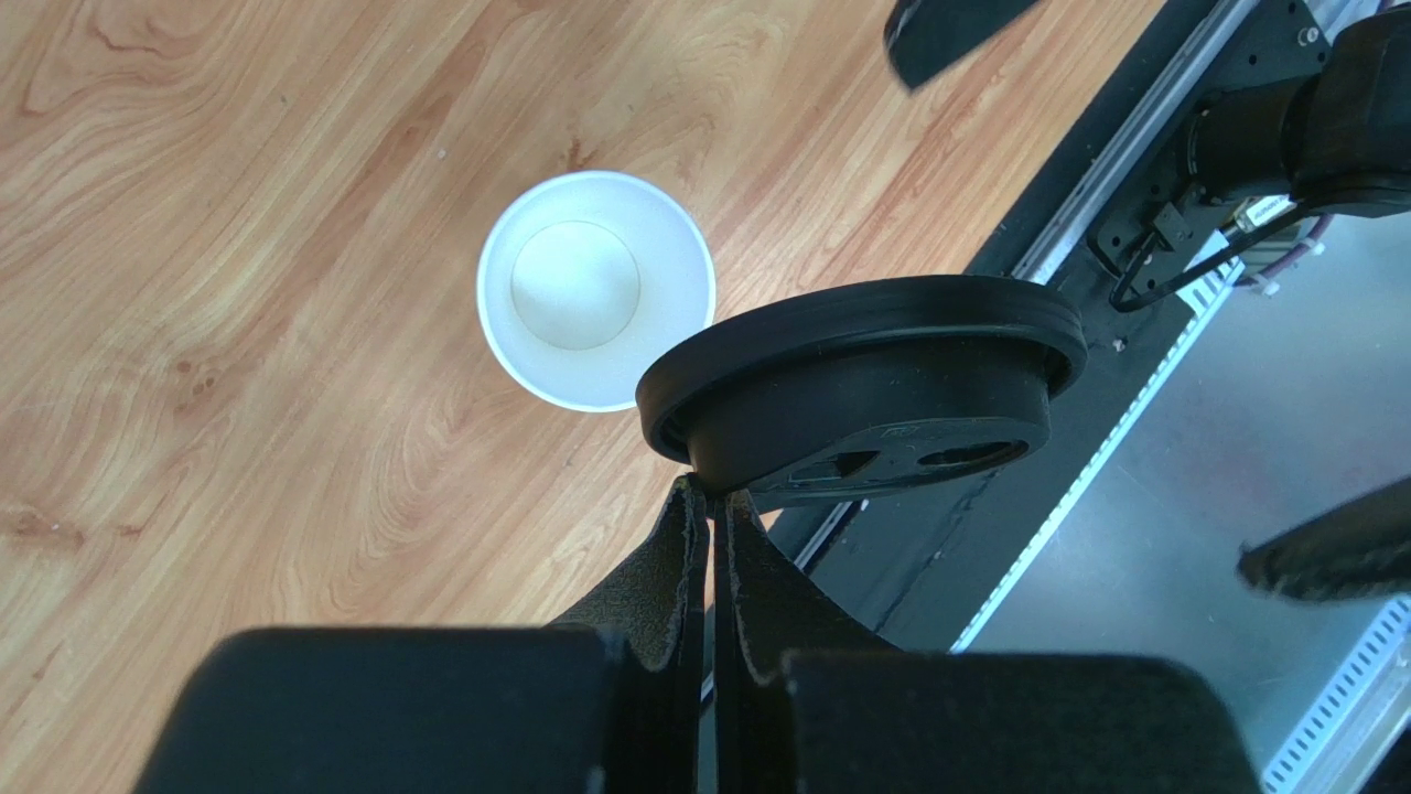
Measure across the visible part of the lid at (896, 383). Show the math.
True size ~ 8.2 cm
Edge pixels: (644, 434), (1085, 346)
Size in the image = sqrt((1085 - 644)**2 + (434 - 346)**2) = 450 px
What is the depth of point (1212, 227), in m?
0.445
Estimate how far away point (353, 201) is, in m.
0.316
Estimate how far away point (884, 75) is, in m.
0.376
